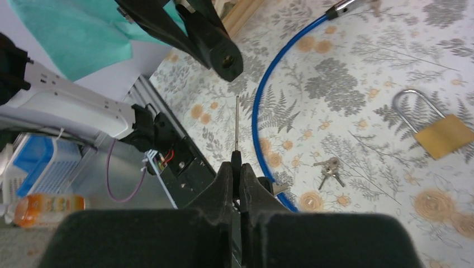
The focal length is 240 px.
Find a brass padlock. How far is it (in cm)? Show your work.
Pixel: (448, 134)
Opposite edges: (400, 92), (457, 149)
Span in the image = √((457 - 400)² + (149 - 92)²) = 81 px
Real span ≈ 11.6 cm
Distance = focal length × real span / span in the image = 240 × 11.6 / 81 = 34.4 cm
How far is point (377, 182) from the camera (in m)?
0.378
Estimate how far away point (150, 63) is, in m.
0.798
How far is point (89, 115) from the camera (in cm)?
43.2
